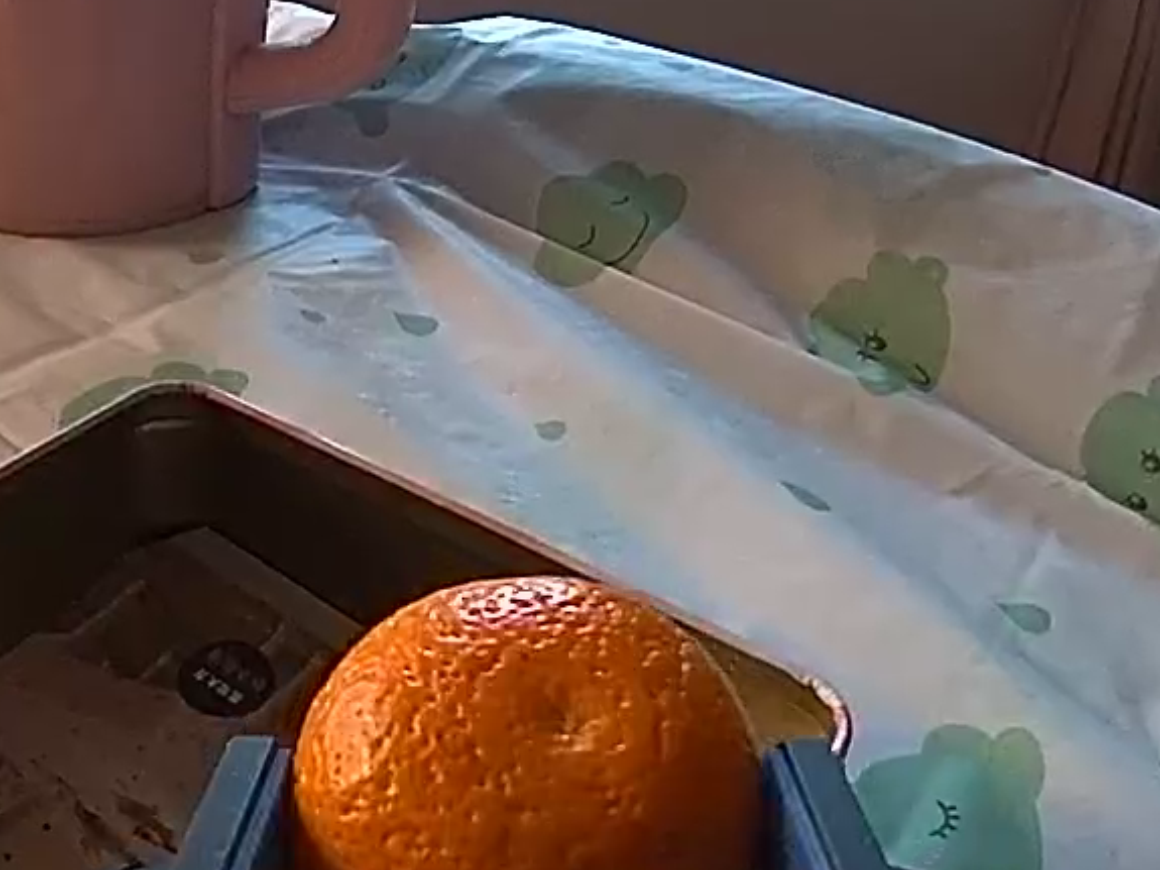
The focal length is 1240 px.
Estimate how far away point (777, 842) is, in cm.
10.6
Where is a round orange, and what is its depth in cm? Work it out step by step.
Position in the image: (521, 772)
Opposite edges: (296, 819), (759, 793)
Apparent span = sqrt((759 - 296)**2 + (819 - 793)**2) = 464 px
True span ~ 4.2 cm
Distance from the camera = focal length * true span / apparent span = 1240 * 4.2 / 464 = 11.2 cm
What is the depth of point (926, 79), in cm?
189.6
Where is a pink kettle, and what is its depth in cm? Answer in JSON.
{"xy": [95, 71], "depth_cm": 37.0}
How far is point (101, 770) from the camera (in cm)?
21.1
